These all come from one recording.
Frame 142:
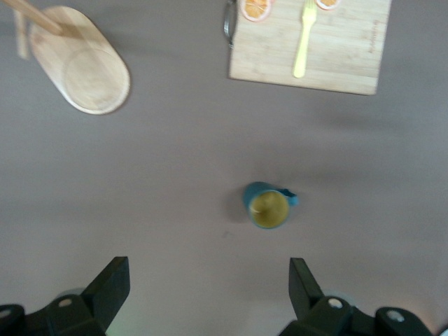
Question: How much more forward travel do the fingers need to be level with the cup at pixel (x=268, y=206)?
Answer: About 42 centimetres.

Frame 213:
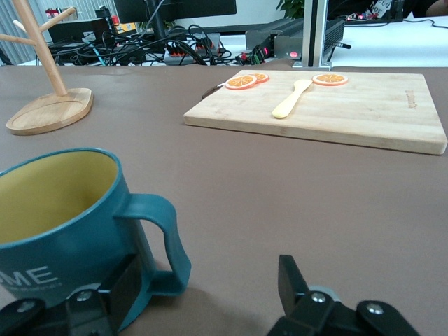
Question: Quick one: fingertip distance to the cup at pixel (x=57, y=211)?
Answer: About 12 centimetres.

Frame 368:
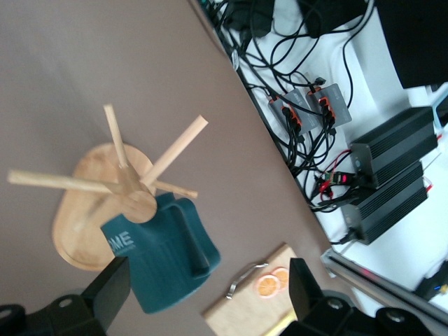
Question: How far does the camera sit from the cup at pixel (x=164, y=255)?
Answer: About 21 centimetres.

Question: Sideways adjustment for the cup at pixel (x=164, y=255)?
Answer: Left 4 centimetres.

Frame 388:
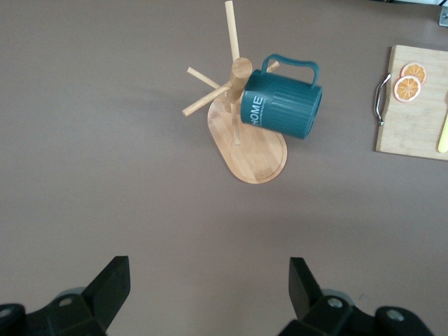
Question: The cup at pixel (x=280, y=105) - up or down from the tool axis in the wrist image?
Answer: Up.

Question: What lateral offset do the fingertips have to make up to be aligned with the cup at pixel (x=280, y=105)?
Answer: Right 7 centimetres.

